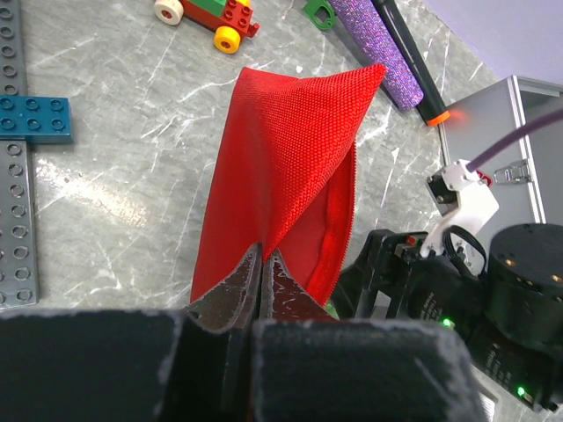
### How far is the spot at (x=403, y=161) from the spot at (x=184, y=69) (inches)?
12.3in

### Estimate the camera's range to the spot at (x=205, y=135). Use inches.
14.1in

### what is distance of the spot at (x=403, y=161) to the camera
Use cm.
48.7cm

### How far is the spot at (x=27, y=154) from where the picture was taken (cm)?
27.1cm

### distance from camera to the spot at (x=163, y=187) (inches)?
13.1in

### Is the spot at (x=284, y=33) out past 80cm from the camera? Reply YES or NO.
NO

